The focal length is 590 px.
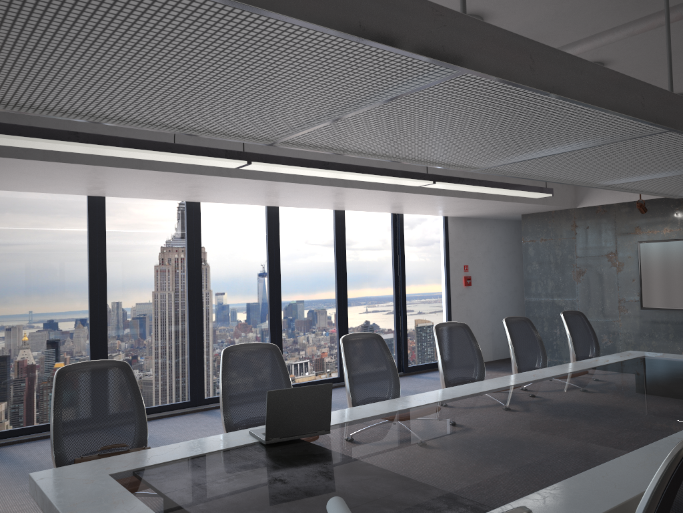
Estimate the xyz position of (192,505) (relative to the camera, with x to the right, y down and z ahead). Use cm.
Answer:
(-56, 93, 222)

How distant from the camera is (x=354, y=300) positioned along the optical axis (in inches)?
349

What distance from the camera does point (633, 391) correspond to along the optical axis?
405 cm

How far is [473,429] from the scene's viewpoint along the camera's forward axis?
319 centimetres

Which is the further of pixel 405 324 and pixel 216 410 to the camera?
pixel 405 324

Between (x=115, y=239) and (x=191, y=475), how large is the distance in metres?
4.76

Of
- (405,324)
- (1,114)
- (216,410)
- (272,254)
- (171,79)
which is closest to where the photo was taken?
(171,79)

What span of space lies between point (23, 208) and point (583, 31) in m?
5.56

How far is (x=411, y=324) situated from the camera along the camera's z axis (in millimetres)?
9495

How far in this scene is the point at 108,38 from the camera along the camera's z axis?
1.76 meters

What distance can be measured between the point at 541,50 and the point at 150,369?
19.4 feet

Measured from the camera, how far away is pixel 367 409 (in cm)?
371

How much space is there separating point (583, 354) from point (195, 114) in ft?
15.9

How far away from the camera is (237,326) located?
7.65 meters

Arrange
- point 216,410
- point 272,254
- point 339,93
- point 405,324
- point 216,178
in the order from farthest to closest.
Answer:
point 405,324 → point 272,254 → point 216,410 → point 216,178 → point 339,93

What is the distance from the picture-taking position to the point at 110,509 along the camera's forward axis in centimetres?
219

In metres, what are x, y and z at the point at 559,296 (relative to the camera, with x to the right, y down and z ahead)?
(3.46, 0.63, 9.37)

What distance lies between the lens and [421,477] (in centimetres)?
246

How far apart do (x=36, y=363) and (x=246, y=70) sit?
17.5 feet

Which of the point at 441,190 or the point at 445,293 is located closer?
the point at 441,190

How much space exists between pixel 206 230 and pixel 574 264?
5.60m

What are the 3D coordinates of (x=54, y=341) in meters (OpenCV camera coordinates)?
(-3.07, 0.91, 6.32)

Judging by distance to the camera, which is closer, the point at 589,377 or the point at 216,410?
the point at 589,377
